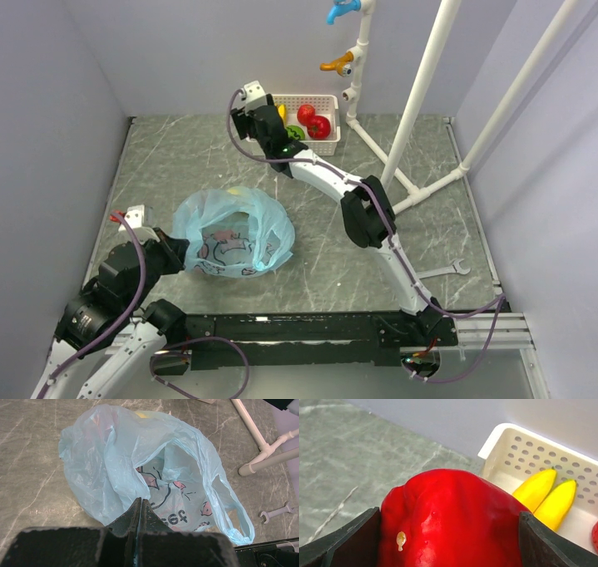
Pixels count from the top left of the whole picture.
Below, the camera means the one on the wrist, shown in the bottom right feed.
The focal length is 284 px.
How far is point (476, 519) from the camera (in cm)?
11.7
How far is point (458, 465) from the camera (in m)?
0.401
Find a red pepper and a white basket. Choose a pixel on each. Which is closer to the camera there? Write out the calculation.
Red pepper: at (442, 561), depth ≈ 10.2 cm
White basket: at (584, 467), depth ≈ 33.0 cm
Compare the depths: 10.2 < 33.0
Answer: red pepper
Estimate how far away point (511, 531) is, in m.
0.132
